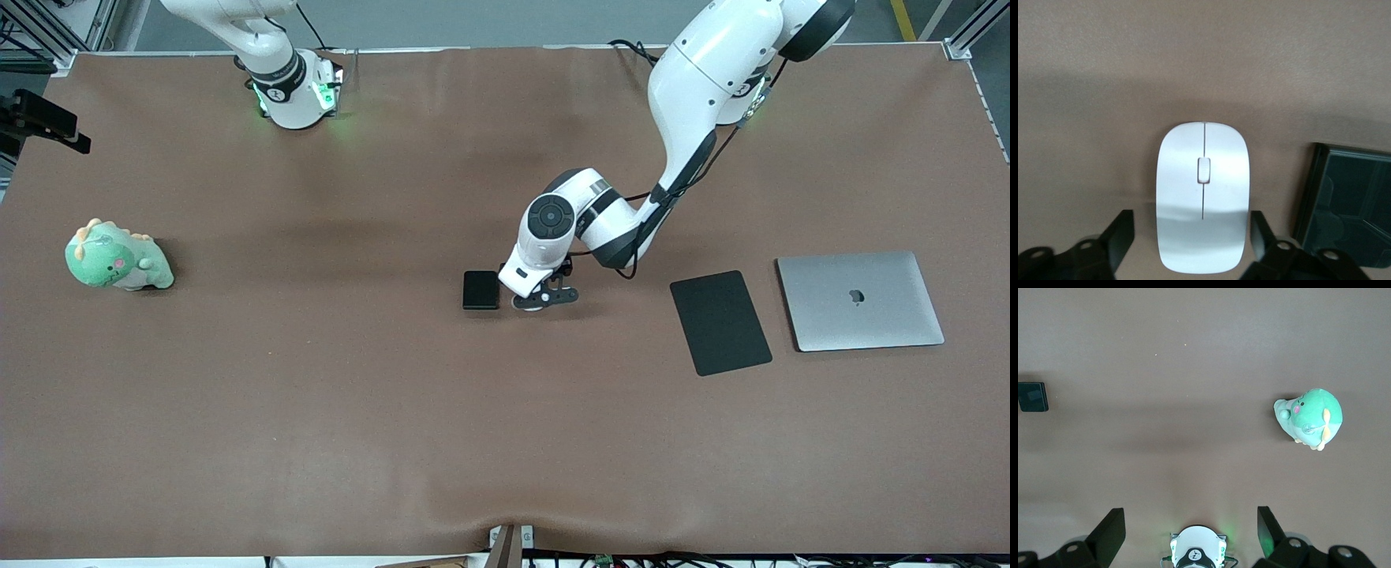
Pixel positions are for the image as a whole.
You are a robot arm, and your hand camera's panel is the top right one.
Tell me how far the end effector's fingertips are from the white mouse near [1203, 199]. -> 4.4 cm
